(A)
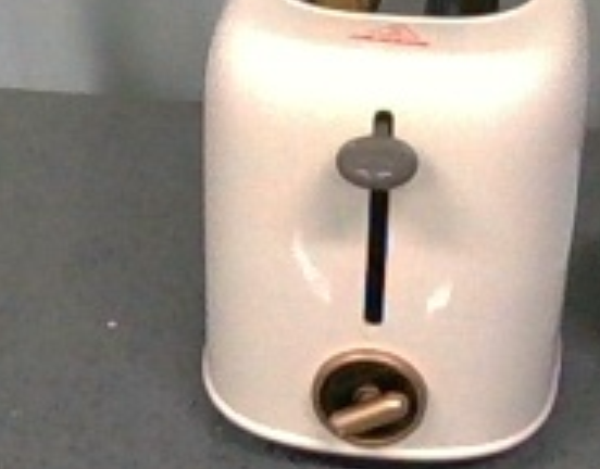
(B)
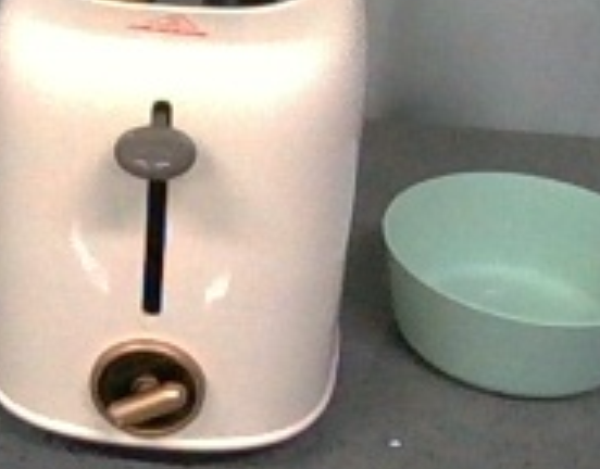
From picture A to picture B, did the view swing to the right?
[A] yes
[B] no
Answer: A
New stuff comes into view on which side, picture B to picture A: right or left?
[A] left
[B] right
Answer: A
